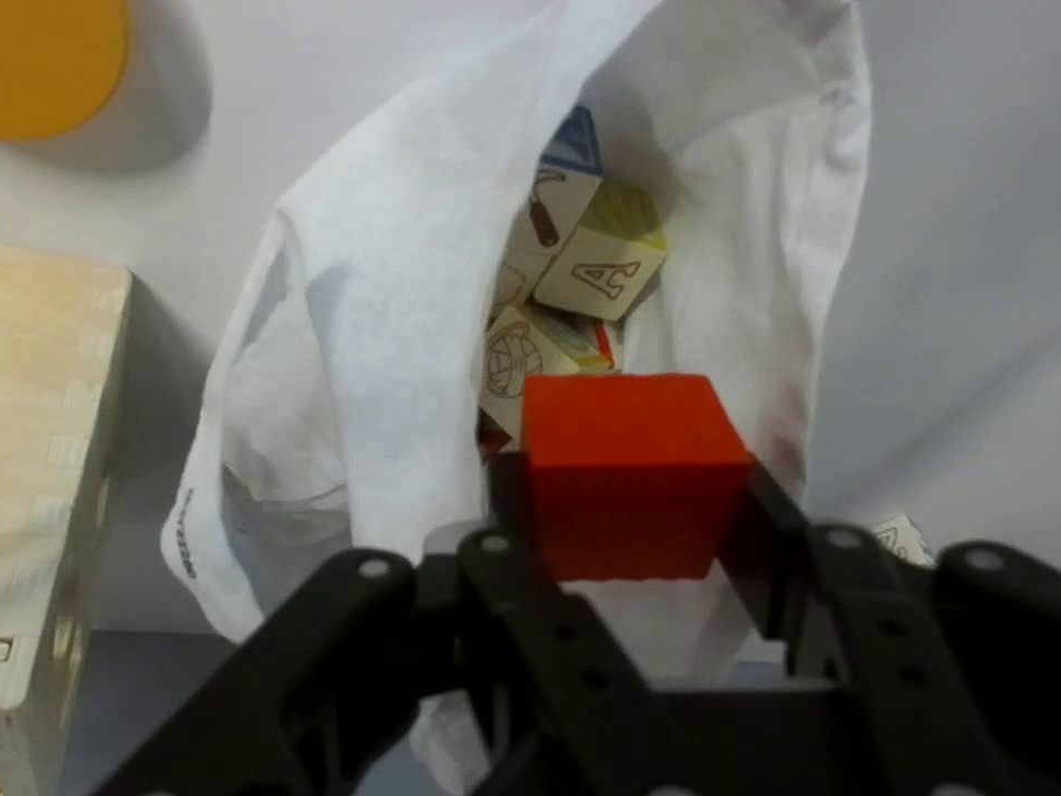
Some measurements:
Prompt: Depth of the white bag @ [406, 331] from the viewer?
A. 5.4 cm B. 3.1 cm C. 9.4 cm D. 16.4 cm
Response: D

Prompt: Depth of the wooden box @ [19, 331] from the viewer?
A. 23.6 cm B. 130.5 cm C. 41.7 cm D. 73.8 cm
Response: A

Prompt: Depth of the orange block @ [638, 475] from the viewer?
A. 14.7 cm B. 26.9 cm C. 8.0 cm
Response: A

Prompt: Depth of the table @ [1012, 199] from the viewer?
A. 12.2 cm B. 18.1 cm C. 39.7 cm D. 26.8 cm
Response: D

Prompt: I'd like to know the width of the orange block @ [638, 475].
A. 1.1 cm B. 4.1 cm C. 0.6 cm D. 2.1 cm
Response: B

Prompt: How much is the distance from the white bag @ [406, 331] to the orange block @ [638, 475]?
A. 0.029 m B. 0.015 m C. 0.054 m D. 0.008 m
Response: C

